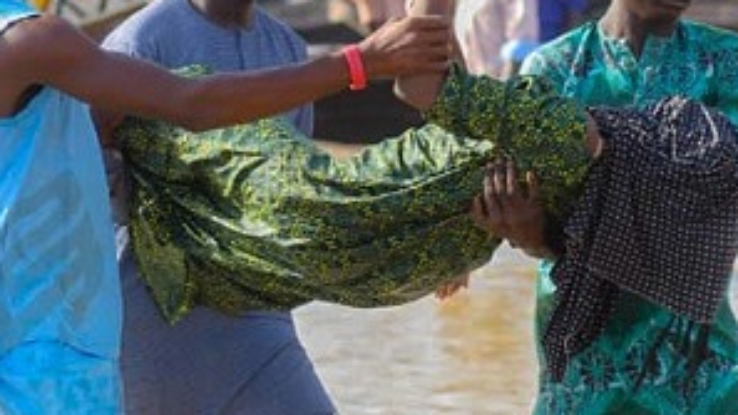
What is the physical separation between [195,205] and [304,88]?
48 centimetres

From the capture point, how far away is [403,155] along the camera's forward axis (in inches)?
185

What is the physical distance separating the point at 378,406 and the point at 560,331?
4.36 metres

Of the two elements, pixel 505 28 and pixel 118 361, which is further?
pixel 505 28

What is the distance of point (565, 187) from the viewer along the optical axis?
469 centimetres

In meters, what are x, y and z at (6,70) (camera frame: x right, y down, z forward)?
(-0.53, -0.20, 4.43)

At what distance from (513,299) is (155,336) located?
7420mm

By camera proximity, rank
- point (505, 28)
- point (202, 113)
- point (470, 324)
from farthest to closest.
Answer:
point (505, 28), point (470, 324), point (202, 113)

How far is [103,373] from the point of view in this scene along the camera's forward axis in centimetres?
455

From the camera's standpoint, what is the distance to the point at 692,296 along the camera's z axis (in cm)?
478

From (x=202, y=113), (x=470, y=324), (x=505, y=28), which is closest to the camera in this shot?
(x=202, y=113)

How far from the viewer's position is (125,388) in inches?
202

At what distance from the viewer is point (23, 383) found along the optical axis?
14.8 ft

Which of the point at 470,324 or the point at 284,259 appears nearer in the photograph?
the point at 284,259

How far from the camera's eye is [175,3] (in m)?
5.21

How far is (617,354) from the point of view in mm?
4895

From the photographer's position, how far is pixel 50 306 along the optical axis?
4.51m

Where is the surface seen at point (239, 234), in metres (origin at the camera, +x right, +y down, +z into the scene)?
(-0.21, 0.04, 4.77)

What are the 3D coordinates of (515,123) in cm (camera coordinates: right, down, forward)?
(23, -13, 459)

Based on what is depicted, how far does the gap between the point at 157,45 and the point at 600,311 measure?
2.92 ft

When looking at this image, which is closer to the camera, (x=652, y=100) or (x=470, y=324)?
(x=652, y=100)

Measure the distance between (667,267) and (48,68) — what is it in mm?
1050

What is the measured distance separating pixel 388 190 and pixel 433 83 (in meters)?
0.23
